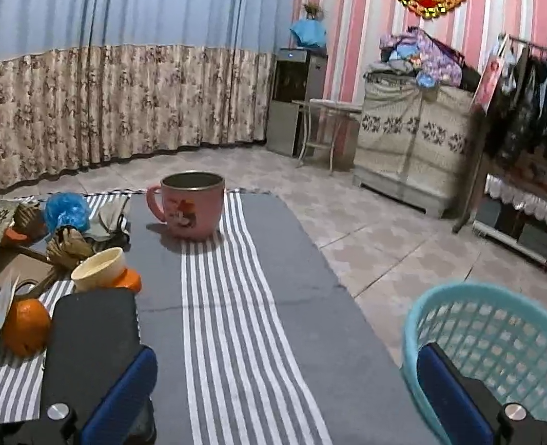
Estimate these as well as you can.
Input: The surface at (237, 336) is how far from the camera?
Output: 0.25 m
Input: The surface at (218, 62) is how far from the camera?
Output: 2.54 m
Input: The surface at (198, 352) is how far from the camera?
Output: 0.22 m
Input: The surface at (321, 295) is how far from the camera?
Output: 0.31 m
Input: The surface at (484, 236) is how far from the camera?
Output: 1.76 m
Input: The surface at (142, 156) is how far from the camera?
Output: 2.52 m
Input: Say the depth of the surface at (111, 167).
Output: 2.24 m
